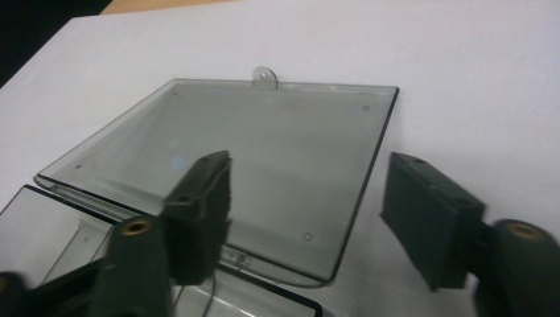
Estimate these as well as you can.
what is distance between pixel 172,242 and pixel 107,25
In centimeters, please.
Around 41.6 centimeters, point to point.
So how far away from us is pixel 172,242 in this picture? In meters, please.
Somewhere near 0.070 meters.
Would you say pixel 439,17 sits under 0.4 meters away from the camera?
yes
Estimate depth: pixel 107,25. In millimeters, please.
It's about 377 millimeters away.
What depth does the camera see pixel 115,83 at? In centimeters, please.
It's about 28.5 centimeters away.
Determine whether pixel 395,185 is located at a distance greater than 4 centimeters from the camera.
yes
